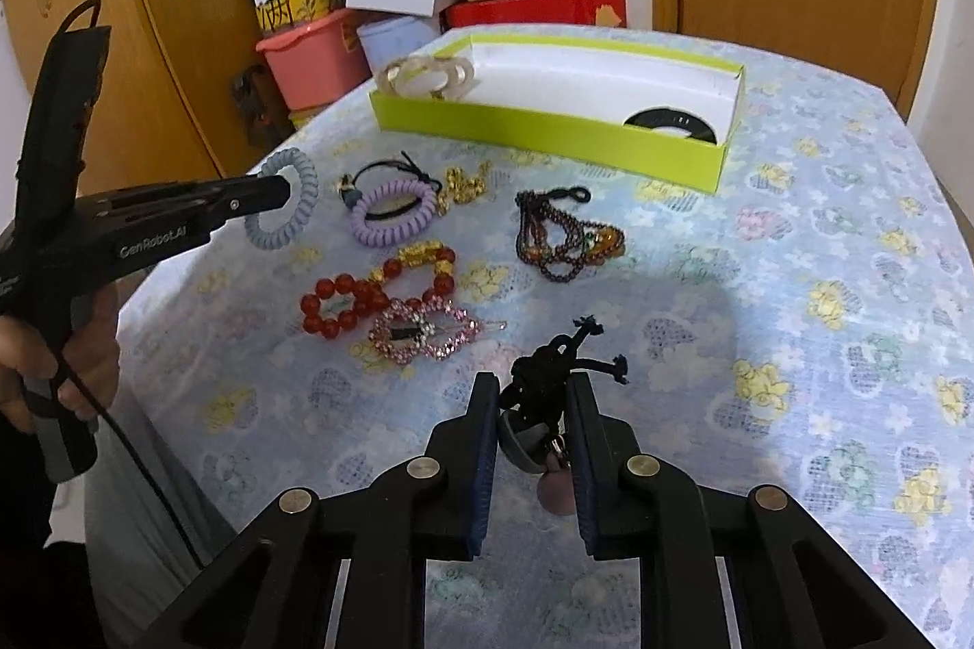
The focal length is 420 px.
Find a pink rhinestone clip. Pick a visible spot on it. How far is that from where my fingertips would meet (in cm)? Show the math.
Where the fingertips would meet: pixel (531, 396), depth ≈ 12.9 cm
Pink rhinestone clip: pixel (425, 332), depth ≈ 18.2 cm
Ahead = object depth − fingertip depth = 18.2 − 12.9 = 5.3 cm
Right of the fingertips ≈ -4.6 cm
Down from the fingertips ≈ -1.4 cm
Total distance = √(ahead² + right² + down²) = √(5.3² + (-4.6)² + (-1.4)²) = 7.2 cm
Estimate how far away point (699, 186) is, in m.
0.228
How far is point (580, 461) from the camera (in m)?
0.082
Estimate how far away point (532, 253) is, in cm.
20.3
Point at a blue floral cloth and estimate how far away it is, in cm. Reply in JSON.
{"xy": [838, 301], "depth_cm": 16.8}
